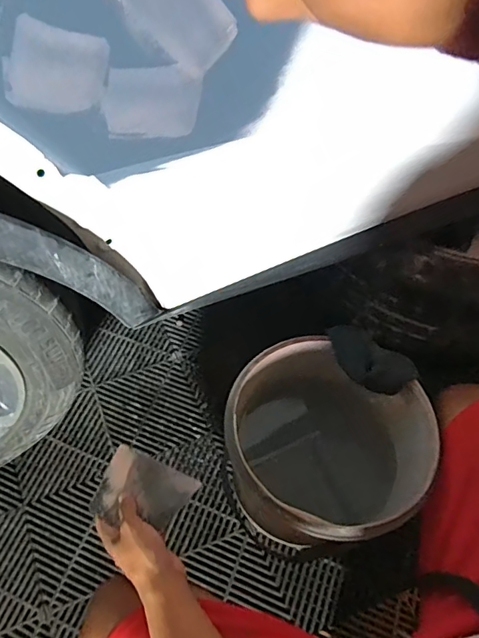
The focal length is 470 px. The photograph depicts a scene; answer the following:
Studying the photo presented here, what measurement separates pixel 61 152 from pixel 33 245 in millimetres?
89

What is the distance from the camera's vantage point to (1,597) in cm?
78.0

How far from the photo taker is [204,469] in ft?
3.111

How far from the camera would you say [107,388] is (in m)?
1.026

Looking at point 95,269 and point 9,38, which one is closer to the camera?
point 9,38

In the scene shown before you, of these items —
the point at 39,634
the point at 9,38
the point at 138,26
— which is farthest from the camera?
the point at 39,634

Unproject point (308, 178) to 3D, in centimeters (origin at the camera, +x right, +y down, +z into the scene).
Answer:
(9.0, -19.2, 67.7)

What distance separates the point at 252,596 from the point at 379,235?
0.733 m

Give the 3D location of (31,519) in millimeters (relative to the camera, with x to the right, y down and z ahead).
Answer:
(-408, 393, 854)

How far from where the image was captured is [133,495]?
1.949 feet

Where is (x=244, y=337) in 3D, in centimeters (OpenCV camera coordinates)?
(0.5, 4.6, 107.0)

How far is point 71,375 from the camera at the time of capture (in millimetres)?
711

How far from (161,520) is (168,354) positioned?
545 mm

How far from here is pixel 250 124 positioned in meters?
0.451

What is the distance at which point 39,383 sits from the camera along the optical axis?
2.209 feet

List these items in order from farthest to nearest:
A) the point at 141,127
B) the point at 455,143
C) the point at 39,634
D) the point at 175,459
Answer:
the point at 175,459, the point at 39,634, the point at 455,143, the point at 141,127

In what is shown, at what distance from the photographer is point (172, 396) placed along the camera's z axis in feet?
3.386

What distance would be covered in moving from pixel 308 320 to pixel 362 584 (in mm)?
522

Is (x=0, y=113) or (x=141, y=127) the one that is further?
(x=141, y=127)

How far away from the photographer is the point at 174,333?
110.8cm

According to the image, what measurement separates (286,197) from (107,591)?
1.851 feet

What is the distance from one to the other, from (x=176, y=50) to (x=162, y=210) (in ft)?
1.010

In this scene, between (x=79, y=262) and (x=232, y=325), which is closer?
(x=79, y=262)
